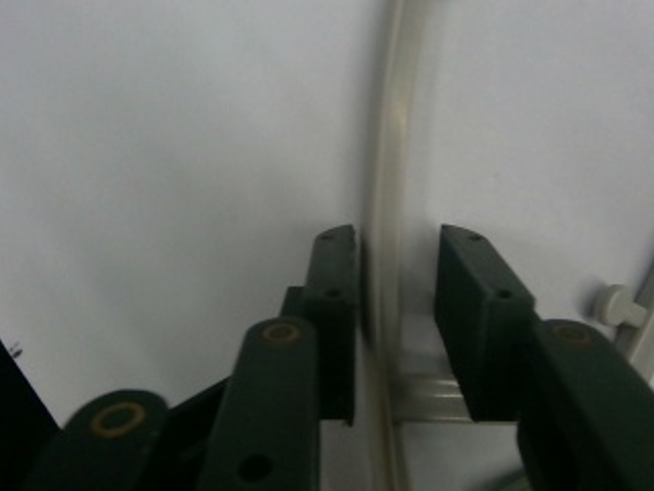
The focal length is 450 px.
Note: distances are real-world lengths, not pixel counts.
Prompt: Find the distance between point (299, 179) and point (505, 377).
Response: ~7 centimeters

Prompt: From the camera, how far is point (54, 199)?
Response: I'd estimate 12 centimeters.

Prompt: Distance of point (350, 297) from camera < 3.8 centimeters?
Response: no

